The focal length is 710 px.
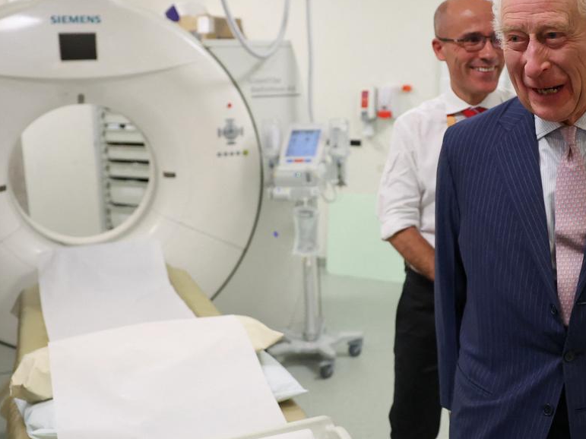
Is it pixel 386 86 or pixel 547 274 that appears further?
pixel 386 86

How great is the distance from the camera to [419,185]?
162 centimetres

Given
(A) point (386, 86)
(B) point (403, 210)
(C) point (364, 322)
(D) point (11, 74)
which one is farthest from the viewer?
(A) point (386, 86)

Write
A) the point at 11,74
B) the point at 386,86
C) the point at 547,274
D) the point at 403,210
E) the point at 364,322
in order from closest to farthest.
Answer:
the point at 547,274, the point at 403,210, the point at 11,74, the point at 364,322, the point at 386,86

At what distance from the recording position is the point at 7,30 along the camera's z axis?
2572 mm

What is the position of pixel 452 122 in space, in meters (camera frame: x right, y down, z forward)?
(0.37, -0.22, 1.61)

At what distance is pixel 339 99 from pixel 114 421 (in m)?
3.53

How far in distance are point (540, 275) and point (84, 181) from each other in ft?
14.0

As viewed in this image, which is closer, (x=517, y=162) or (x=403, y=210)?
(x=517, y=162)

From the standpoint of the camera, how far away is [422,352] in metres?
1.66

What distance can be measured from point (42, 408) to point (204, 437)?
385 mm

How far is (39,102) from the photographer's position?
8.83 ft

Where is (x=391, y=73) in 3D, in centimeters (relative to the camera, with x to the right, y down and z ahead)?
(64, -95, 454)

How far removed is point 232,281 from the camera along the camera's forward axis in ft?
10.3

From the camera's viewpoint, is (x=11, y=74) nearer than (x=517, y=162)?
No

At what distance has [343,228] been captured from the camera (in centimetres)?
438

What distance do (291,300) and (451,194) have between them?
2.26 metres

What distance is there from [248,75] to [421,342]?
1750 millimetres

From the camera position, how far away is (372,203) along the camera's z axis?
4.31m

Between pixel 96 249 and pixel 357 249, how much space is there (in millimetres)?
2038

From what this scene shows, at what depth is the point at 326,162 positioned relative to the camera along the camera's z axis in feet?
10.1

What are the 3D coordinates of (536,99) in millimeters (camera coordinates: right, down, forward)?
(327, -160, 929)

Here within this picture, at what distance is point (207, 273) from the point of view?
9.54 ft
